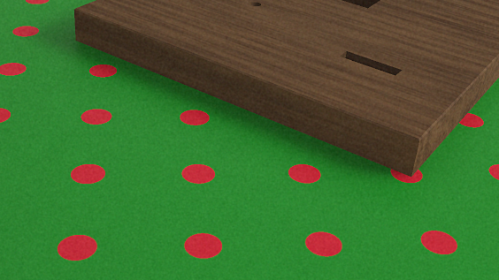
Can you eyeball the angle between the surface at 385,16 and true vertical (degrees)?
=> 90°
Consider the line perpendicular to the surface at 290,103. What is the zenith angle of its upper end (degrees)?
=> 90°
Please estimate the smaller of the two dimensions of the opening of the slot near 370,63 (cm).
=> 0.5 cm
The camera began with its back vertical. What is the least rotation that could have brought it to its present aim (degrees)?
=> 33°
